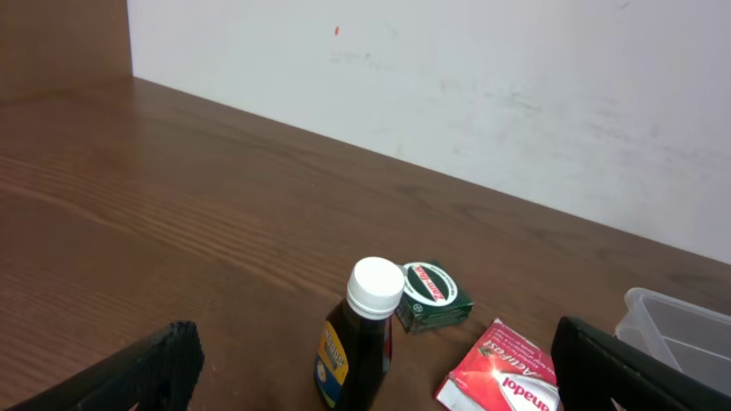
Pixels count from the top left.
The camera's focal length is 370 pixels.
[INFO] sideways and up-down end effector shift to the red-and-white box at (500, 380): right: 9 cm, down: 15 cm
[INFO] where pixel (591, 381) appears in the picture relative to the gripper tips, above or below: below
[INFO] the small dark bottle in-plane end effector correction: left: 1 cm, down: 9 cm
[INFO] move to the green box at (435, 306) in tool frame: right: 6 cm, down: 14 cm, forward: 17 cm
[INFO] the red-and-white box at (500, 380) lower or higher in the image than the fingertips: lower
